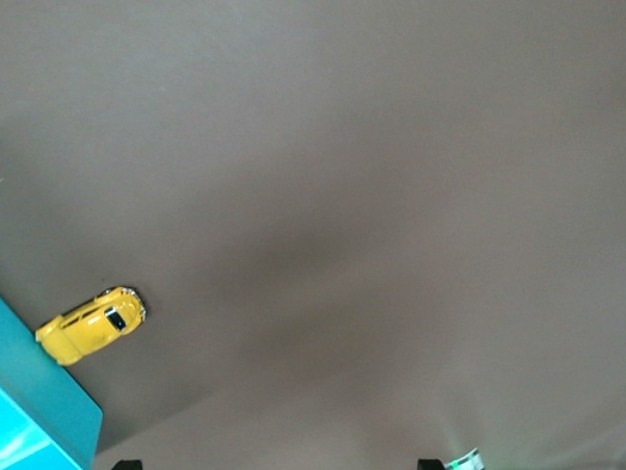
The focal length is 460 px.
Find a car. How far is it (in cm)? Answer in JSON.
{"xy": [92, 325], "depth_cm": 44.6}
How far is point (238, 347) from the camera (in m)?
0.518
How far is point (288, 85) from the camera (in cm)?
42.1
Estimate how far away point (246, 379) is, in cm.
53.6
